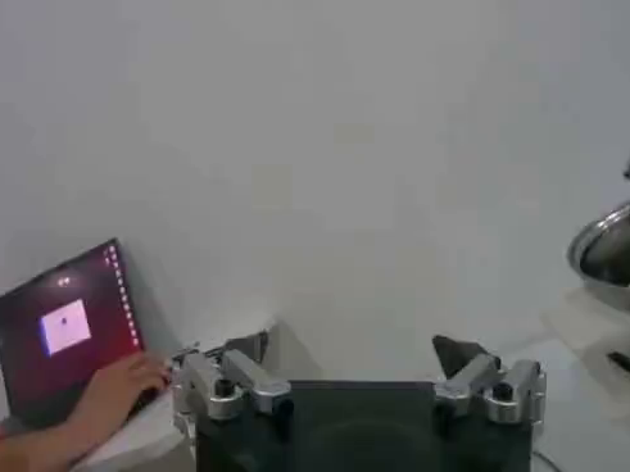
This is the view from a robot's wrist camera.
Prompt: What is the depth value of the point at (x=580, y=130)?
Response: 59 cm

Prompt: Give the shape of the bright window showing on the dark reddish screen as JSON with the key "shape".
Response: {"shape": "rectangle"}

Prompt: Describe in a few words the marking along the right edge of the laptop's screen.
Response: A line of small pale icons

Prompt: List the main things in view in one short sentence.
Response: A laptop, a person's hand, a two-fingered gripper, a shiny rounded metal object and a plain pale wall are in view.

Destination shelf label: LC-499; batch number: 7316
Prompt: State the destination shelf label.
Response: LC-499

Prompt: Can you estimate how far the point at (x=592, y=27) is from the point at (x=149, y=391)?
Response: 80 cm

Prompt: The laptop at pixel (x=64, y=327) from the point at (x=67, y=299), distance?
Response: 6 cm

